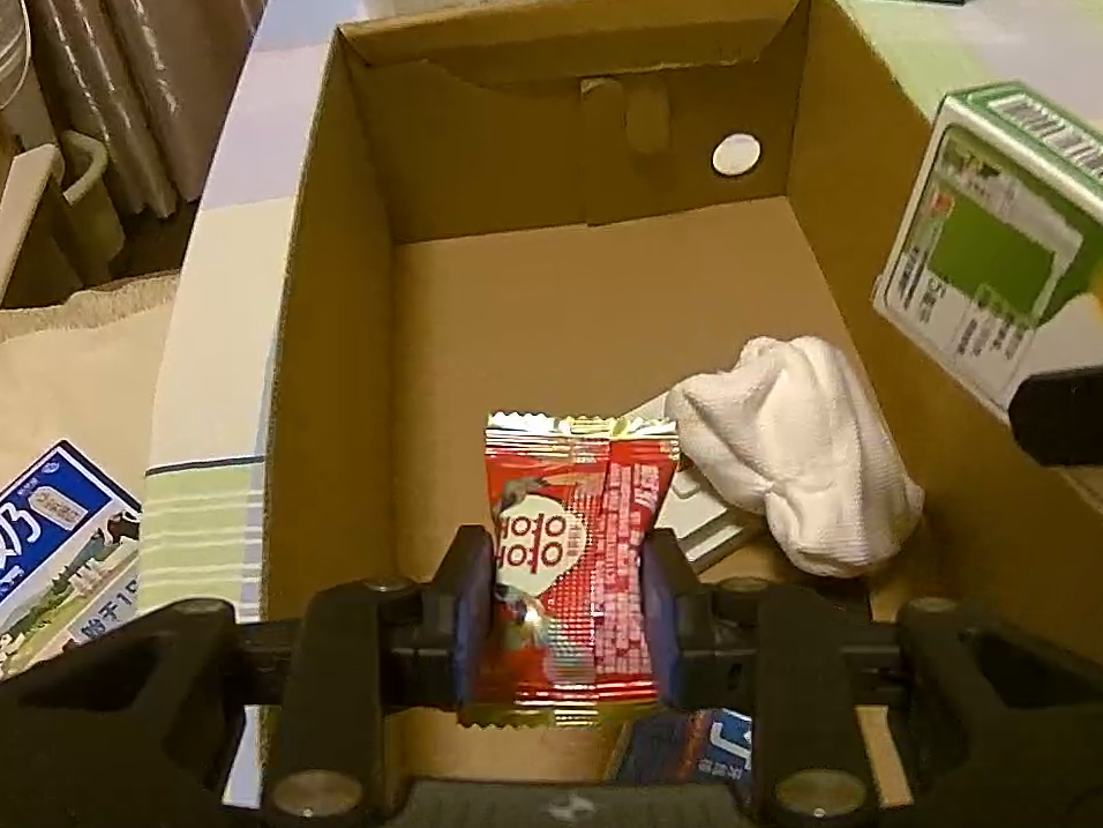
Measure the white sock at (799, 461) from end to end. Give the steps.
Real size ≈ 8.6 cm
Edge pixels: (738, 357), (866, 574)
Size in pixels = sqrt((866 - 738)^2 + (574 - 357)^2) = 252 px
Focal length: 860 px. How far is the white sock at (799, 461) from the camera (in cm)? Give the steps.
Distance from the camera = focal length * real size / size in pixels = 860 * 8.6 / 252 = 29.3 cm
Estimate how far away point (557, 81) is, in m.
0.370
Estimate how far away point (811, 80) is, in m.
0.373
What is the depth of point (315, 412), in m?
0.247
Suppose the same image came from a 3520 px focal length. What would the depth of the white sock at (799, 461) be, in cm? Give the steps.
Distance from the camera = focal length * real size / size in pixels = 3520 * 8.6 / 252 = 120.1 cm
